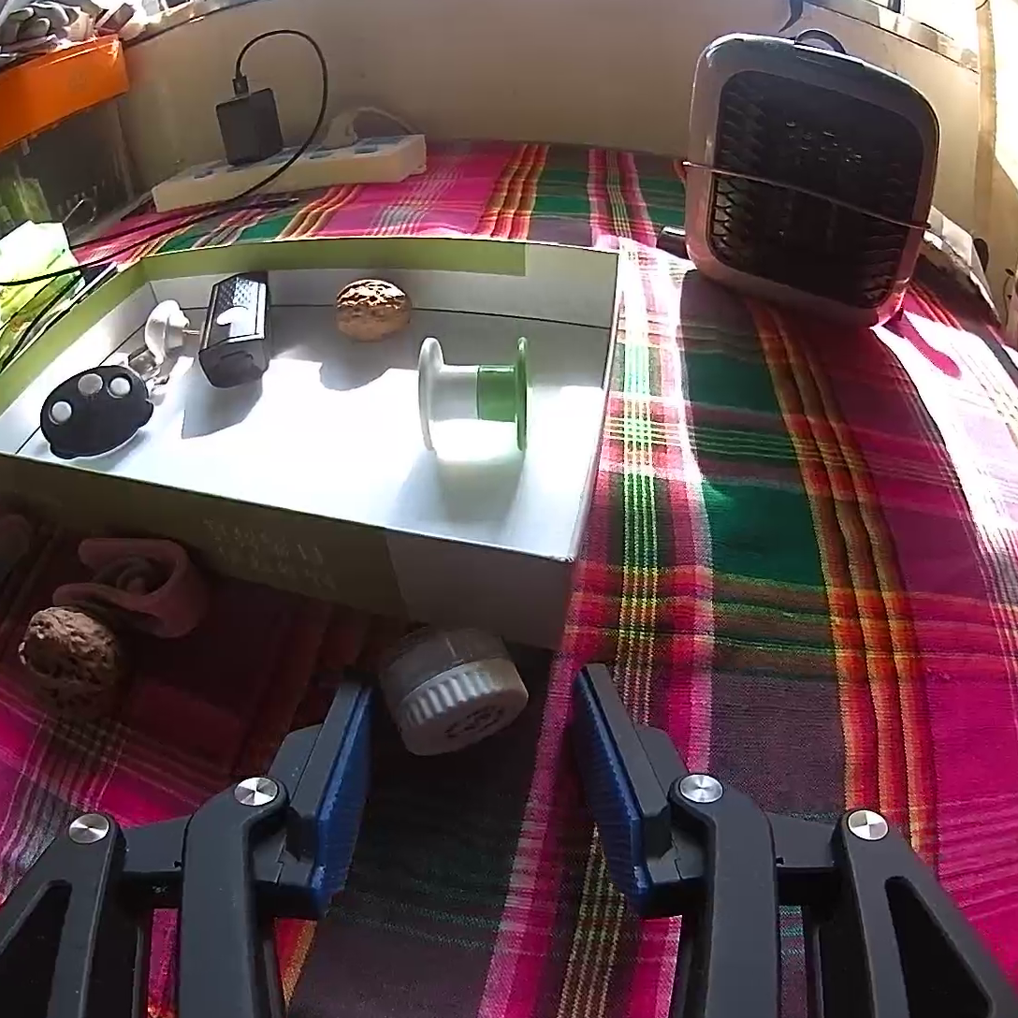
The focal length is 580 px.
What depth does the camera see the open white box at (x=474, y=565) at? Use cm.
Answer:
Roughly 11.5 cm.
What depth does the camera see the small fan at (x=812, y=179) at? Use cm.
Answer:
Roughly 17.9 cm.
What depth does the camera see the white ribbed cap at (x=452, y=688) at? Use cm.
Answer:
Roughly 10.6 cm.
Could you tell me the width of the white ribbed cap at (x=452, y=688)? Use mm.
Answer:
Looks like 27 mm.
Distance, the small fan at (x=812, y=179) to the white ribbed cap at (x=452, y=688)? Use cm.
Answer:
It's about 24.7 cm.
